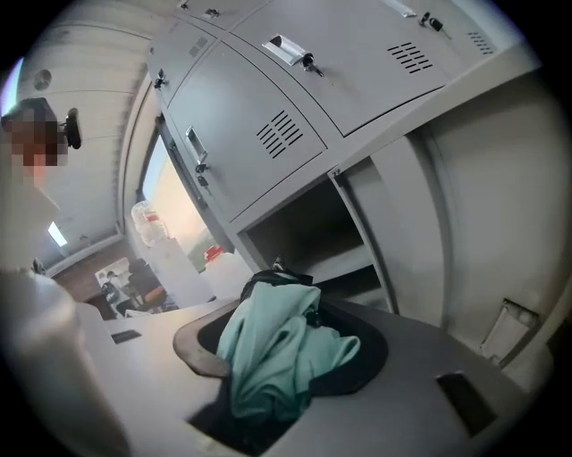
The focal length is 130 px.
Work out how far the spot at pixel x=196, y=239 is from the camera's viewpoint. Close to 64.7 in.
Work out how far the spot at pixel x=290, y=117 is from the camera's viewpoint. Close to 7.3 in.
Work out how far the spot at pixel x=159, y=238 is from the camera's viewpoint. Close to 39.1 in.
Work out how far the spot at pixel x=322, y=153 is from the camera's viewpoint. Close to 7.5 in.
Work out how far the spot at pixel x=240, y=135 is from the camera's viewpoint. Close to 8.8 in.
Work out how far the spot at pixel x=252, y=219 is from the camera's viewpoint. Close to 10.9 in.
